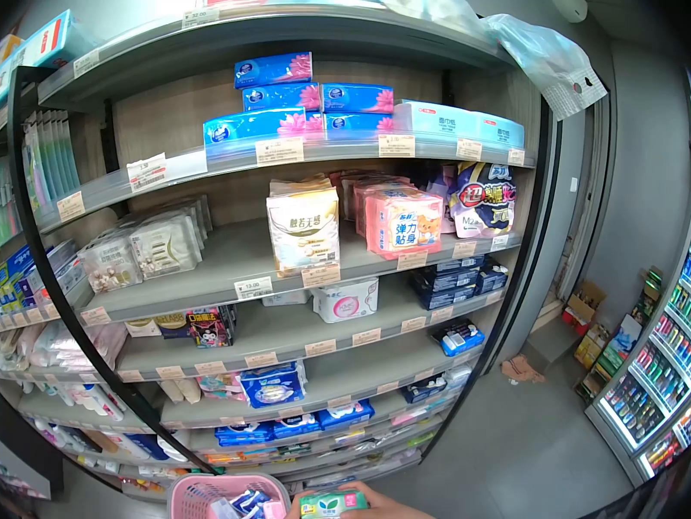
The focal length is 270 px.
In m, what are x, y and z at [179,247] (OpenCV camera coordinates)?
(-0.272, -0.022, 0.377)

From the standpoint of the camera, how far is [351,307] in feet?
1.625

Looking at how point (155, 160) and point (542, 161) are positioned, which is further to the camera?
point (542, 161)

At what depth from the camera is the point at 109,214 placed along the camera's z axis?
46.8cm

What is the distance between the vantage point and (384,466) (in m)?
1.087

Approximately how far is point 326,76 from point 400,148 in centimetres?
40.7

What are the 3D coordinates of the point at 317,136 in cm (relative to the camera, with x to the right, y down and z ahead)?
(-4.8, -21.8, 43.2)

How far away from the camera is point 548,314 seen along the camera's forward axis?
5.892 ft

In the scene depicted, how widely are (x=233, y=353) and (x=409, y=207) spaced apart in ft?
1.252

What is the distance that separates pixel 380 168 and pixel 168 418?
2.792 ft

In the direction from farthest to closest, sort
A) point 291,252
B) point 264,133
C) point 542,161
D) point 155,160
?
1. point 542,161
2. point 291,252
3. point 264,133
4. point 155,160

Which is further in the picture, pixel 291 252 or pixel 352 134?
pixel 352 134

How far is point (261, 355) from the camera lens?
418mm

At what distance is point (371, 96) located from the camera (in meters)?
0.415

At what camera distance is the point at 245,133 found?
0.955 ft

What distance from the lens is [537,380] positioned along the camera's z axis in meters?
1.520

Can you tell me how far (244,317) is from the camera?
52.2 cm

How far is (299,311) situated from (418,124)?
1.388 ft

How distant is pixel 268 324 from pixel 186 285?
19.1 centimetres

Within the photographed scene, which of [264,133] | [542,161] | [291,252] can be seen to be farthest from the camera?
[542,161]

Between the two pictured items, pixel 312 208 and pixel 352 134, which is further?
pixel 352 134

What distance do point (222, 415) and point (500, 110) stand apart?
0.964 meters

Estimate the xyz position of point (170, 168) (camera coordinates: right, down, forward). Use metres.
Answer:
(-0.203, -0.109, 0.249)
